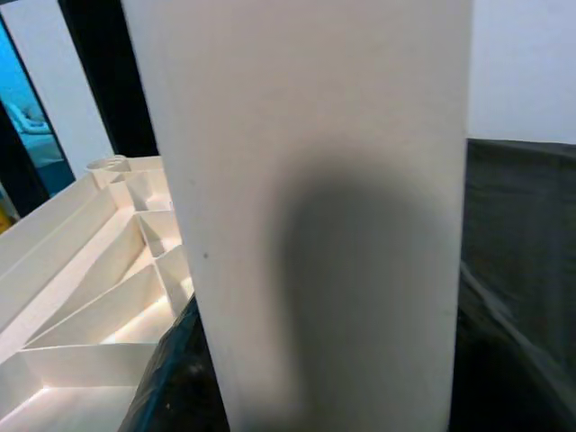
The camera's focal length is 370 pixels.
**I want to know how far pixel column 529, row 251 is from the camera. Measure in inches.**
12.7

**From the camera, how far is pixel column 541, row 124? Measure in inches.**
20.0

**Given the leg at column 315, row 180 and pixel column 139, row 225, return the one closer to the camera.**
leg at column 315, row 180

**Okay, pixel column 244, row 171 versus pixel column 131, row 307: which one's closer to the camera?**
pixel column 244, row 171

